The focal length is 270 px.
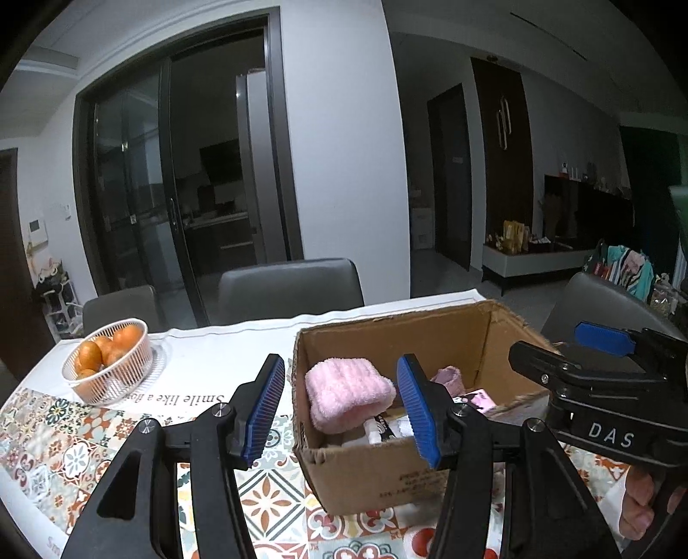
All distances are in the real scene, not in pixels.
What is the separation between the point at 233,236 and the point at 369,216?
92.61 inches

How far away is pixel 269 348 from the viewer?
49.7 cm

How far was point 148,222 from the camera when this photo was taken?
1284 mm

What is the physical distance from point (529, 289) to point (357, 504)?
8.739ft

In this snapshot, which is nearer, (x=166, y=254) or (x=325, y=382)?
(x=325, y=382)

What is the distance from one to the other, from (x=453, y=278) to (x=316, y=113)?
2.081 metres

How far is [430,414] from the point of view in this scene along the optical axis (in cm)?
7.8

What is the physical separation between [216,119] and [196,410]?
3.535 metres

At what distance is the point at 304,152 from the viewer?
3.818ft

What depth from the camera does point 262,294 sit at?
627 millimetres

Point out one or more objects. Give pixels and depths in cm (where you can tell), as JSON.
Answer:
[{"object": "open brown cardboard box", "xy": [387, 481], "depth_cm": 16.0}, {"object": "patterned worktop", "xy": [65, 451]}]

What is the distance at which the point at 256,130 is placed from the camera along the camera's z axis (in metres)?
1.233

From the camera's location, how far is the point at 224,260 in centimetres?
318.4

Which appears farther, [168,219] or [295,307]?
[168,219]

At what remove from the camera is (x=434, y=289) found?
237.0cm

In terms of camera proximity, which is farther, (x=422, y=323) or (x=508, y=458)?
(x=422, y=323)

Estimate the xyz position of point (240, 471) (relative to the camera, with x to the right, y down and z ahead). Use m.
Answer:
(-0.121, 0.217, 0.249)

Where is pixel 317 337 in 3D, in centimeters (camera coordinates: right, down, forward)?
(-2.4, 4.6, 26.6)
